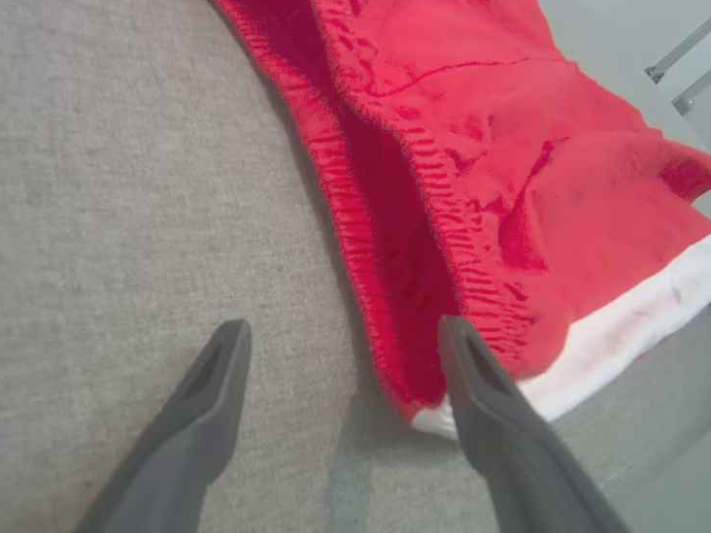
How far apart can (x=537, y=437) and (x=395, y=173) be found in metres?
0.085

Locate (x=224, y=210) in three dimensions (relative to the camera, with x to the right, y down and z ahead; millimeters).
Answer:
(-34, -15, 125)

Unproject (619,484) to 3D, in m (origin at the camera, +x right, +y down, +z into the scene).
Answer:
(0.107, 0.088, 0.186)

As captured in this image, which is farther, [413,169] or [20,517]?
[413,169]

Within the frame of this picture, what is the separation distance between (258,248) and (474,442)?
0.242 feet

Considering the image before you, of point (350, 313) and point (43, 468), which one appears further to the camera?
point (350, 313)

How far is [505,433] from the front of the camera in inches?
2.81

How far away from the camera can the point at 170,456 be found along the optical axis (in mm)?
69

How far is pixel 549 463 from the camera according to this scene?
0.065m

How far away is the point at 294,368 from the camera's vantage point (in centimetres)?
11.8

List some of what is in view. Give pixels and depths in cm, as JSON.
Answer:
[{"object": "shorts", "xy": [470, 122], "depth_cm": 15.7}]

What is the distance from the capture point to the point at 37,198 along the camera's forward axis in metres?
0.100

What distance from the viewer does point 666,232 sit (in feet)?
0.818

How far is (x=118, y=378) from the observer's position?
0.095 meters

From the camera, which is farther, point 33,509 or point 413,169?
point 413,169

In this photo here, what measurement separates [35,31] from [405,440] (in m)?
0.141

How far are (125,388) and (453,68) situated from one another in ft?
0.550

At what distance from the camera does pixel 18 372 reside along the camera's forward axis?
0.281 feet
